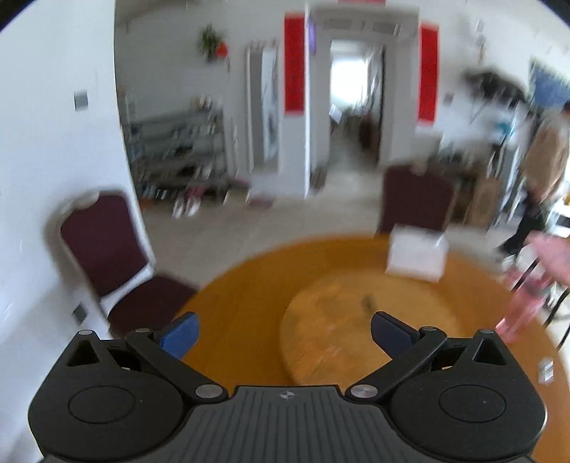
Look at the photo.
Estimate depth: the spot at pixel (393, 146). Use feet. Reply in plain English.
The z-distance from the camera to the spot at pixel (393, 146) is 10.9 feet.

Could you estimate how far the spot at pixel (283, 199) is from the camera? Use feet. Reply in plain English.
The spot at pixel (283, 199) sits 9.8 feet from the camera.

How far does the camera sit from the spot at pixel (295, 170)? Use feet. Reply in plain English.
From the lens, the spot at pixel (295, 170) is about 9.5 feet away.

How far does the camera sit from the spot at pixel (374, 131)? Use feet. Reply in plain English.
The z-distance from the camera to the spot at pixel (374, 131) is 14.0 feet.

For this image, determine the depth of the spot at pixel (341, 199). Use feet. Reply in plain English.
Seen from the camera, the spot at pixel (341, 199) lies at a depth of 9.8 feet.

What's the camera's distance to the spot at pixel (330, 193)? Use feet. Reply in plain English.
The estimated depth of the spot at pixel (330, 193) from the camera is 10.4 feet.

